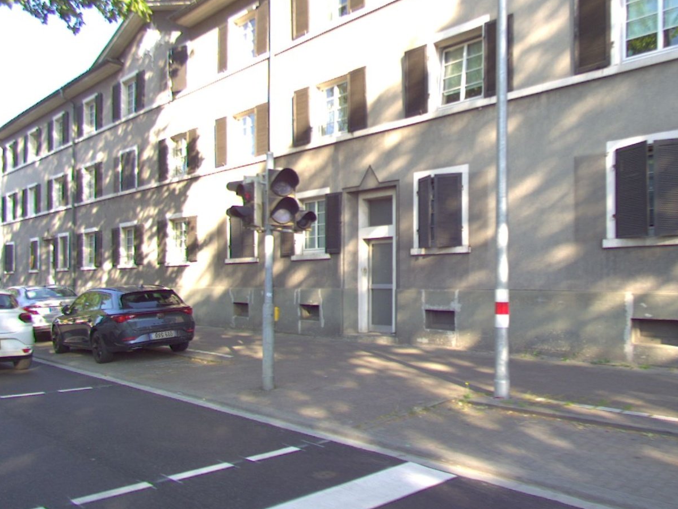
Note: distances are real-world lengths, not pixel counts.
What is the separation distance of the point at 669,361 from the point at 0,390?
10008mm

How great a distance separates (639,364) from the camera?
27.4 feet

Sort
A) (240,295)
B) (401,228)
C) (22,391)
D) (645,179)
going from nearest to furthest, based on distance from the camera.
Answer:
(645,179) → (22,391) → (401,228) → (240,295)

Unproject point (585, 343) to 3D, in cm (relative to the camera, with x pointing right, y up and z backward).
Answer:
(415, -146, -908)

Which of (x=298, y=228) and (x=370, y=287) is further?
(x=370, y=287)

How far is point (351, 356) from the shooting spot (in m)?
10.9

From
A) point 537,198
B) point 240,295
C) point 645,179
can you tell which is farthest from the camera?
point 240,295

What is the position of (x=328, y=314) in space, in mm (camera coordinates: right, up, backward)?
(-230, -1425, -13908)

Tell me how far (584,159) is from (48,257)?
2816 centimetres

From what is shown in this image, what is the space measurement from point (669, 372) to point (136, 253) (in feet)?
62.0

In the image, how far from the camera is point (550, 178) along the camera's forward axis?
9.71 meters

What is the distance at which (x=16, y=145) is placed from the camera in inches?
1340

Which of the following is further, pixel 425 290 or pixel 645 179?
pixel 425 290

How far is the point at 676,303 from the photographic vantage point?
8.04 metres

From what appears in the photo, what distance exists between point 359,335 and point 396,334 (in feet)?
3.96

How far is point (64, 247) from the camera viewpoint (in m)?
27.9

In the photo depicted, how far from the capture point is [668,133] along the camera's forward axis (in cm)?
828

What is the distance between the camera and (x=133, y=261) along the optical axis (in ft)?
75.6

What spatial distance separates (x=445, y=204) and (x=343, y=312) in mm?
3900

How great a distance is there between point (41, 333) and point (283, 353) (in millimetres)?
4259

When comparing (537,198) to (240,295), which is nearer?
(537,198)

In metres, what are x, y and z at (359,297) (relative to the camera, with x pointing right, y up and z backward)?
(0.53, -1.00, -13.59)

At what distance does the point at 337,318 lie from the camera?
13.7 meters
